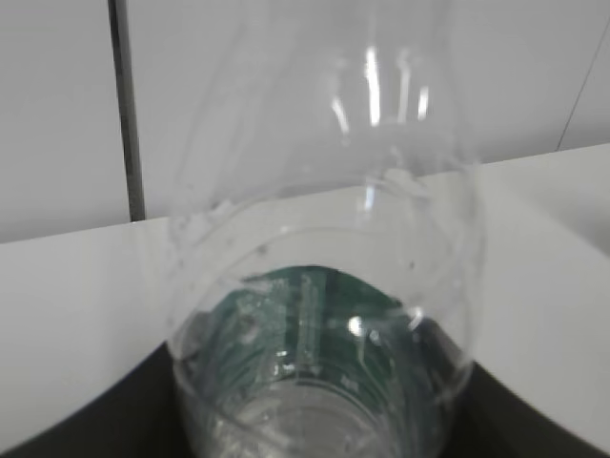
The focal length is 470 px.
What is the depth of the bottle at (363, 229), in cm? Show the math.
Actual size ≈ 20.2 cm
Opposite edges: (169, 229), (481, 229)
Size in pixels = 481 - 169 = 312 px
Depth = focal length × actual size / size in pixels = 470 × 20.2 / 312 = 30.4 cm
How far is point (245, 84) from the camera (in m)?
0.278
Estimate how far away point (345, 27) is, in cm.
29.6
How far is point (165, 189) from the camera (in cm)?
28.7
